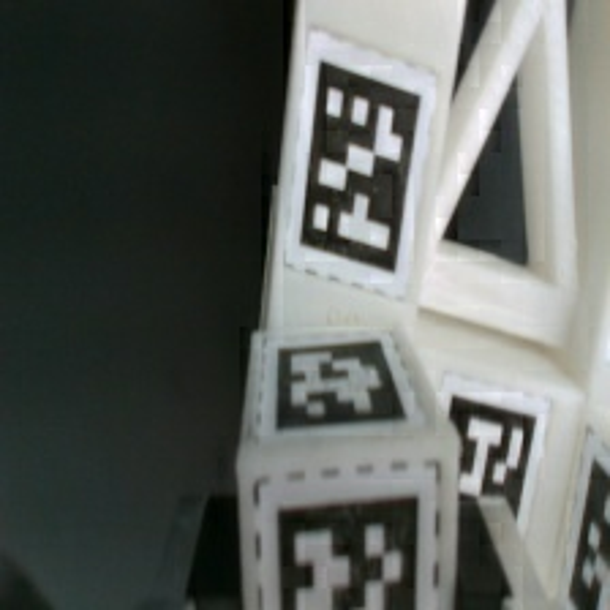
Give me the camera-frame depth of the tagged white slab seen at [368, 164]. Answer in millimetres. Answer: 100 mm
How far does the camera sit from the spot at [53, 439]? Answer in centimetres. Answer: 19 cm
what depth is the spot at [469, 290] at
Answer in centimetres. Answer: 10 cm
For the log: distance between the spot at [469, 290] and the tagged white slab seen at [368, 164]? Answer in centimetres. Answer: 3 cm
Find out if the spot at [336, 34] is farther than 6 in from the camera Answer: no
